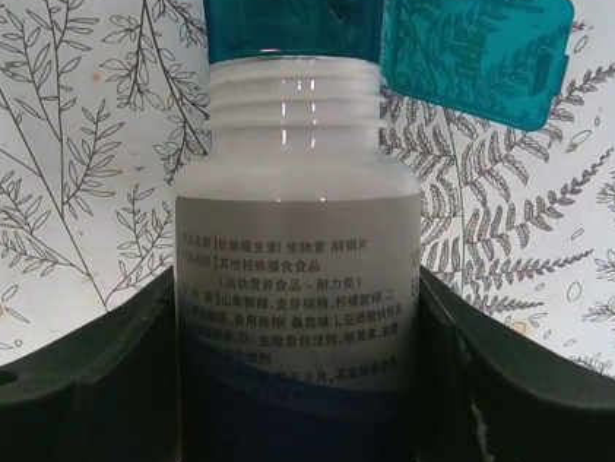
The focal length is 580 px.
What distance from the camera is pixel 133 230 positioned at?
0.597 ft

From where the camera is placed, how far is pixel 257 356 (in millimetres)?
102

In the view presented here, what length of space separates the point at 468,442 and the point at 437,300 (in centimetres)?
3.1

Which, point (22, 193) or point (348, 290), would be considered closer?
point (348, 290)

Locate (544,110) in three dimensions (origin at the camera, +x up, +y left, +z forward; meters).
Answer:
(0.024, -0.047, 0.114)

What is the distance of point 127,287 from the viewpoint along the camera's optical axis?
19.7 centimetres

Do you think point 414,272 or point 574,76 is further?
point 574,76

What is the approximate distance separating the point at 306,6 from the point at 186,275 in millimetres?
58

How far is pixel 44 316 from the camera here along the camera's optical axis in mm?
202

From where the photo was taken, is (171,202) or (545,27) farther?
(171,202)

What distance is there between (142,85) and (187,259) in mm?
66

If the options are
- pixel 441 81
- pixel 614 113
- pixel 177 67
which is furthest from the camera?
pixel 614 113

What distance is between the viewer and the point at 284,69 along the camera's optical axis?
10.4 cm

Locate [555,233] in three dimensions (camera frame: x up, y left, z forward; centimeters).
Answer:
(-0.1, -8.7, 20.1)

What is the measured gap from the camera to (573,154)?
0.181 m

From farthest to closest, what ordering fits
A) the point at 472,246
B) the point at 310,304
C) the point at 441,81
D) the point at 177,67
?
the point at 472,246 → the point at 177,67 → the point at 441,81 → the point at 310,304

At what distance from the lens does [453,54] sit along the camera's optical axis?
11.9 centimetres

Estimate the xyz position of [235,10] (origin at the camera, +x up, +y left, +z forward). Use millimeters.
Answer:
(44, 14, 113)

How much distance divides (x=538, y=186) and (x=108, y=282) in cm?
14.6

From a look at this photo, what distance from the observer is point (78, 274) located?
191 millimetres

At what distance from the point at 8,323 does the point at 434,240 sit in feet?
0.497

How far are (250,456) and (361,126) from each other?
64 millimetres

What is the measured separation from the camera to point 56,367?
0.261 feet
